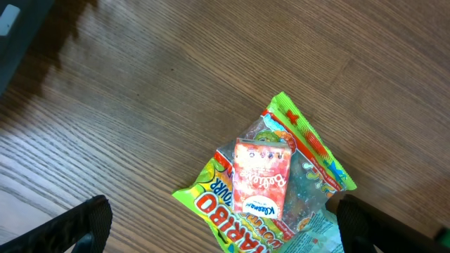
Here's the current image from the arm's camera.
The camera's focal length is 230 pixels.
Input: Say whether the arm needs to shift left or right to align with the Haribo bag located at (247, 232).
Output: Right for the Haribo bag located at (247, 232).
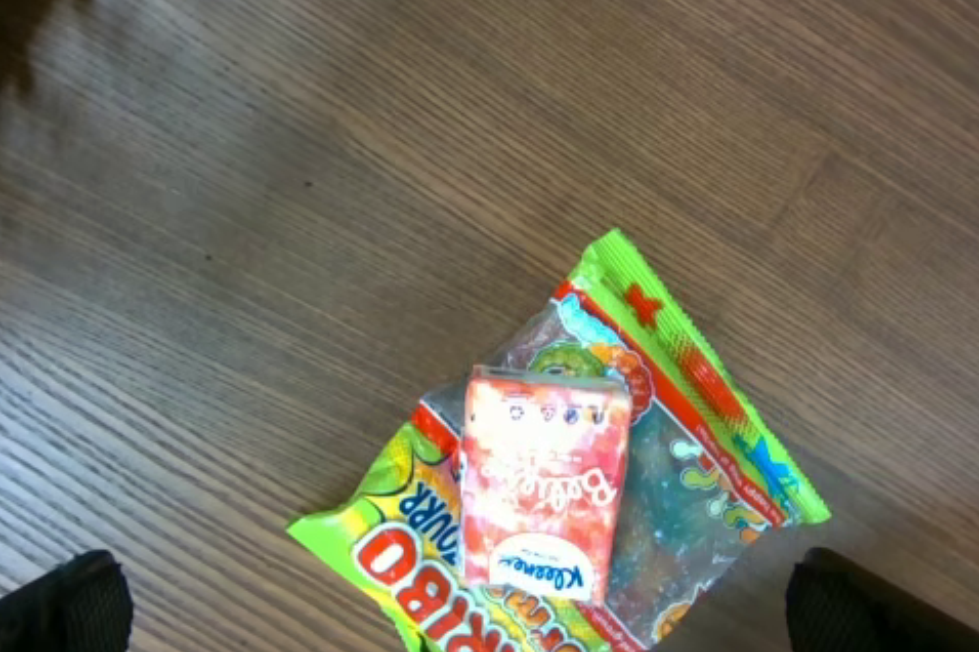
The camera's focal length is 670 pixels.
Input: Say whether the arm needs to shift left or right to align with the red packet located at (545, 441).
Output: Right for the red packet located at (545, 441).
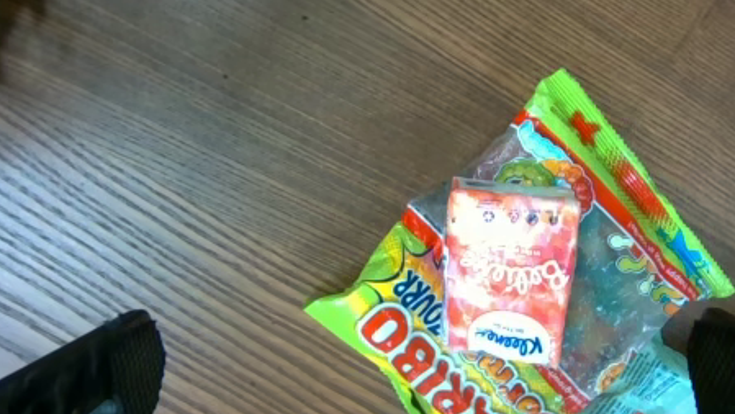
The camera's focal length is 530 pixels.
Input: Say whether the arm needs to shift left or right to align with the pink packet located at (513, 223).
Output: Right for the pink packet located at (513, 223).
